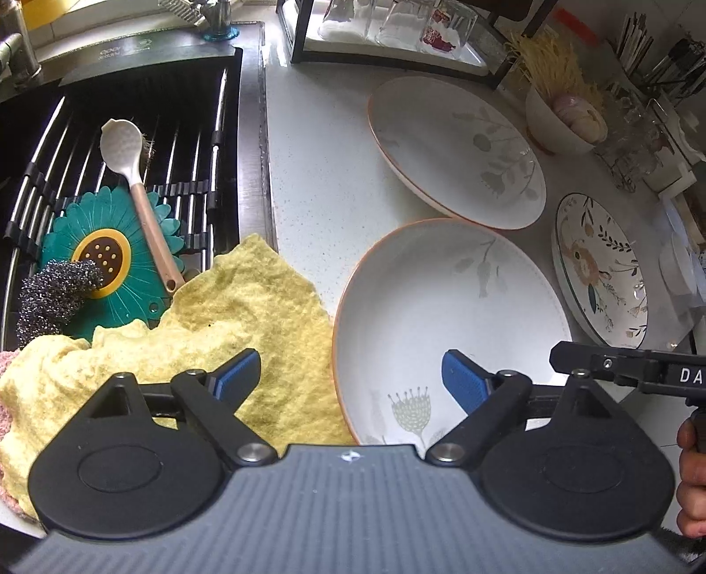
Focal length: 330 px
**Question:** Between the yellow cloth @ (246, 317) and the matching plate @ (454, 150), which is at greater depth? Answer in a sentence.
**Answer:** Checking the yellow cloth @ (246, 317) against the matching plate @ (454, 150), the farther from the camera turns out to be the matching plate.

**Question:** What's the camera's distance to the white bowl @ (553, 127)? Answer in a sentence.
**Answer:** The camera is separated from the white bowl @ (553, 127) by 31.2 cm.

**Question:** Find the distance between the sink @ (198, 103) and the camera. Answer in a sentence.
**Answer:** The z-distance from the camera to the sink @ (198, 103) is 32.1 cm.

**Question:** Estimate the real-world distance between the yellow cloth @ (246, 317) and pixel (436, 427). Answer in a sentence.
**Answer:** The 3D distance between the yellow cloth @ (246, 317) and pixel (436, 427) comes to 14.2 cm.

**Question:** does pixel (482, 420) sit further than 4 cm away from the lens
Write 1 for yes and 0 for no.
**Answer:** 1

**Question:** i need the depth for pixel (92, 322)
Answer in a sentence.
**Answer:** The estimated depth of pixel (92, 322) from the camera is 23.0 cm.

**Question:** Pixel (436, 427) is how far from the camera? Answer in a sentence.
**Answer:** From where the picture was taken, pixel (436, 427) is about 20.1 cm away.

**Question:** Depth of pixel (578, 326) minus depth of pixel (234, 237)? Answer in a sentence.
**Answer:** With pixel (234, 237) set to zero depth, pixel (578, 326) sits at 4.7 cm.

